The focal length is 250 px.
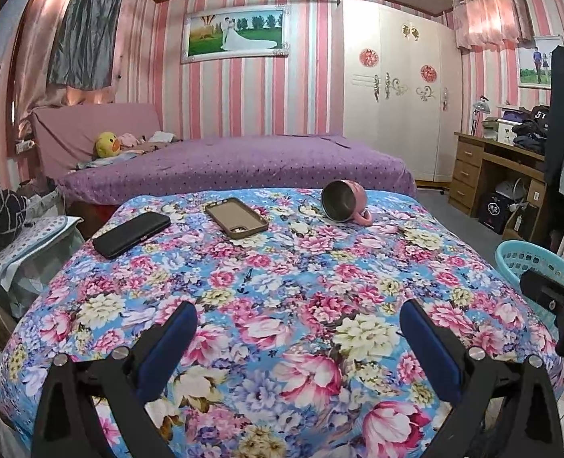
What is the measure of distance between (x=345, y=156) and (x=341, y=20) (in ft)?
6.613

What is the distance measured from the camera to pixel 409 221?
17.14 inches

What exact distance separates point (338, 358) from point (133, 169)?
1355 millimetres

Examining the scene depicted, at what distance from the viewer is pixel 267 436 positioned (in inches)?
5.08

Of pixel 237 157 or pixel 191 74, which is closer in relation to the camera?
pixel 237 157

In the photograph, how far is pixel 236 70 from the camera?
2.542m

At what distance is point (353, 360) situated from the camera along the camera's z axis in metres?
0.188

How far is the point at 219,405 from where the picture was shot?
151 millimetres

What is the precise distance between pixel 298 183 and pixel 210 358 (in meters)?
0.998

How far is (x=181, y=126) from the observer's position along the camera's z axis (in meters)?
2.799

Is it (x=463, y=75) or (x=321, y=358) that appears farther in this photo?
(x=463, y=75)

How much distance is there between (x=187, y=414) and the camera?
0.140 meters

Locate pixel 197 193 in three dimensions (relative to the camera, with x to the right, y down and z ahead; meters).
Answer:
(-0.211, -0.087, 0.588)

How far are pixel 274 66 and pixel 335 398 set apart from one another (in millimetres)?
3190

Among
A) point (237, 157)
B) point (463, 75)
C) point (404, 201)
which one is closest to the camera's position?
point (404, 201)

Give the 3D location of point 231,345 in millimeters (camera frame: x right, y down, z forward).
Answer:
(-47, 106, 204)

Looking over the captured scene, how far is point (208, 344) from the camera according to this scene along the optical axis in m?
0.205

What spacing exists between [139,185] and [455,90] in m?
3.305

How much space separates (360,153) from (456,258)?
1.151 meters

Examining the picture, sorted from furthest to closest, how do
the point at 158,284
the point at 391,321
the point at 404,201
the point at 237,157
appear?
the point at 237,157 > the point at 404,201 > the point at 158,284 > the point at 391,321

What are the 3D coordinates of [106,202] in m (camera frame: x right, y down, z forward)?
(-0.964, -0.144, 1.100)

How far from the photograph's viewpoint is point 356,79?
2.105 meters
